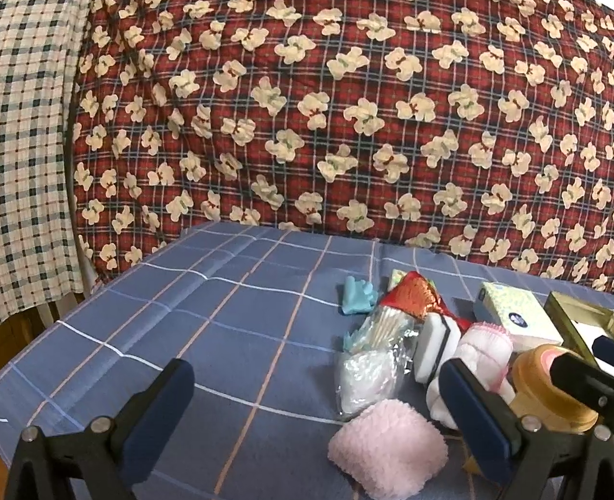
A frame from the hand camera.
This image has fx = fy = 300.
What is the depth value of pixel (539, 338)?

~9.6 inches

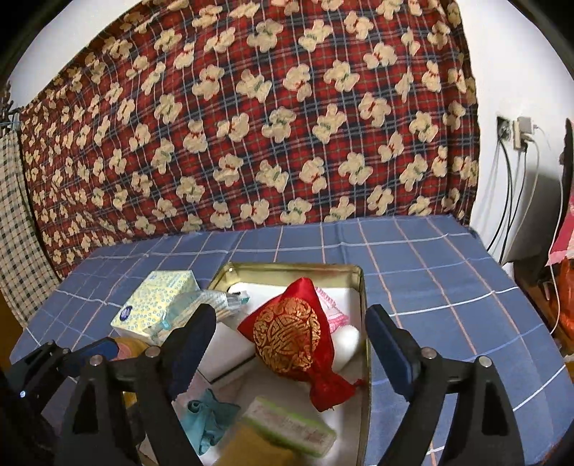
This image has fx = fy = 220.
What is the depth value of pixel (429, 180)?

~17.2 inches

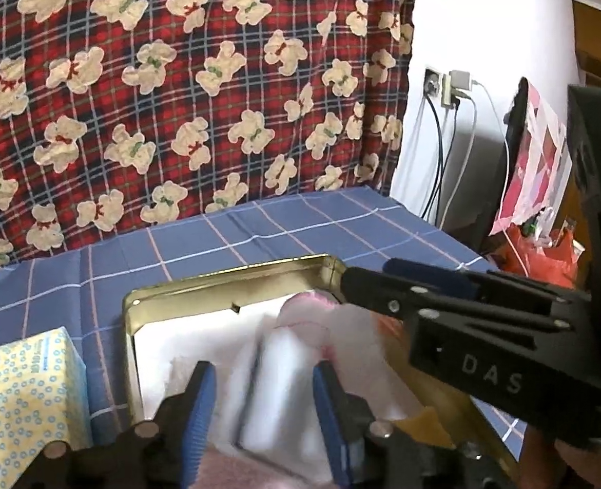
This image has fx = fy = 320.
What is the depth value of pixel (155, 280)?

~12.7 inches

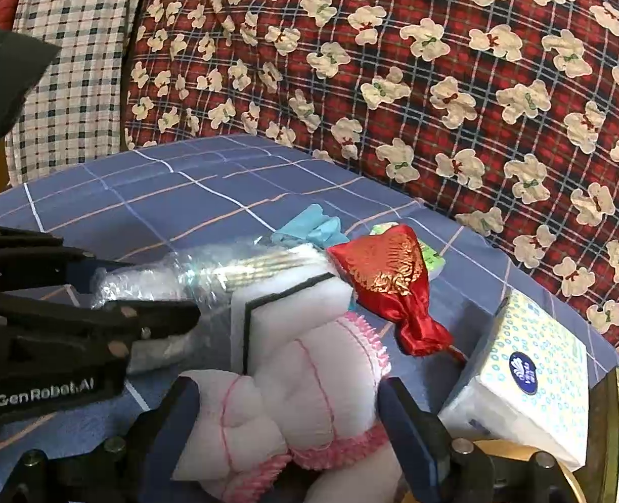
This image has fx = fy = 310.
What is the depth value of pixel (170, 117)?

~28.3 inches

